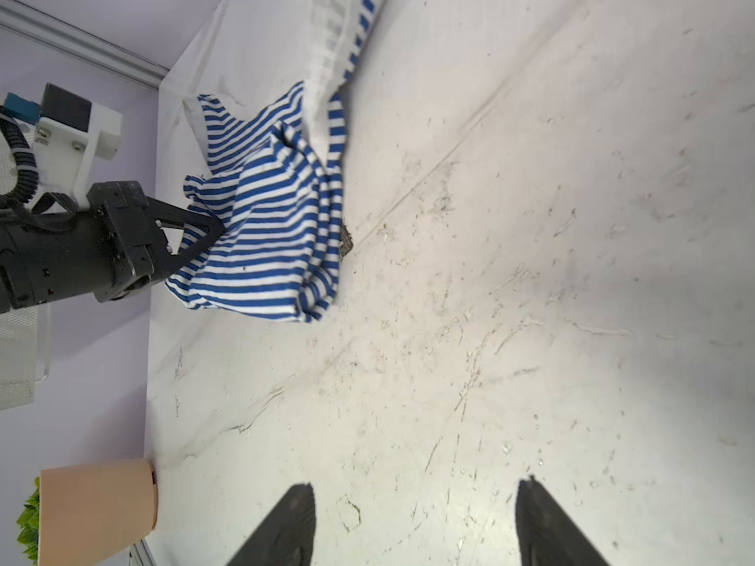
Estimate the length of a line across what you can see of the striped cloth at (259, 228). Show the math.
Physical span: about 16.9 cm
Edges: (247, 314), (278, 99)
Span in the image = sqrt((278 - 247)^2 + (314 - 99)^2) = 217 px
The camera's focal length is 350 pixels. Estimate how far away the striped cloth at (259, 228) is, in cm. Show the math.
Distance = focal length * physical span / span in the image = 350 * 16.9 / 217 = 27.3 cm
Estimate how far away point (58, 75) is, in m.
0.516
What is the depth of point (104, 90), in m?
0.553
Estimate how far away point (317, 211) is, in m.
0.243
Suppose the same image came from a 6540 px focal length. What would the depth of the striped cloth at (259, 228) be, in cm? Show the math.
Distance = focal length * physical span / span in the image = 6540 * 16.9 / 217 = 509.3 cm
